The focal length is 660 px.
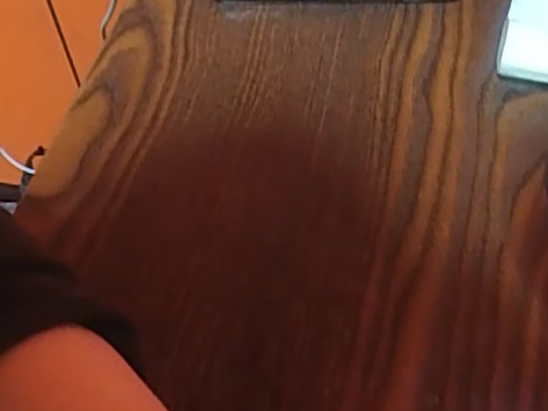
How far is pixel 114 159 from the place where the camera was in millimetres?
303

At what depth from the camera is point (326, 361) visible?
24.4cm

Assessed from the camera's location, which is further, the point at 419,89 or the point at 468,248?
the point at 419,89

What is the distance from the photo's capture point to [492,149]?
0.29 m

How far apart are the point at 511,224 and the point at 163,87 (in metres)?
0.17

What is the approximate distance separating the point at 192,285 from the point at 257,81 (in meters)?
0.12

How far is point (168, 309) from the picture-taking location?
0.842 ft

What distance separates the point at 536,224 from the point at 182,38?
0.20 metres

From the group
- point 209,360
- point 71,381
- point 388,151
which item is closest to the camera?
point 71,381

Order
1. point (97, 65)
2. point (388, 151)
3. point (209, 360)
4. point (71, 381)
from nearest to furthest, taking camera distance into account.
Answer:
point (71, 381) < point (209, 360) < point (388, 151) < point (97, 65)

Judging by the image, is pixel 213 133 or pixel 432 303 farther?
pixel 213 133

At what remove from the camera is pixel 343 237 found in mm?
274

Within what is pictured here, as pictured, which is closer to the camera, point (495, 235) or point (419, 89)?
point (495, 235)

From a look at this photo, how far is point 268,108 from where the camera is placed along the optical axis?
323mm

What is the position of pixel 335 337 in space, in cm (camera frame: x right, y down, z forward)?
(2.3, 4.9, 24.8)

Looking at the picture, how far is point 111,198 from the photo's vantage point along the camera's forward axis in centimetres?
29.3

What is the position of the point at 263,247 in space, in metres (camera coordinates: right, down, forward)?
(-0.004, 0.017, 0.275)

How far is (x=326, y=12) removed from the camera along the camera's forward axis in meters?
0.35

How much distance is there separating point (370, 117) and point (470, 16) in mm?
89

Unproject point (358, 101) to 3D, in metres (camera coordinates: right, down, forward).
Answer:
(0.040, -0.050, 0.313)

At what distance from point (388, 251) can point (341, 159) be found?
53 mm

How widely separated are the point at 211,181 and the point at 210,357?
0.280ft

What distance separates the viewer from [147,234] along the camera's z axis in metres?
0.28
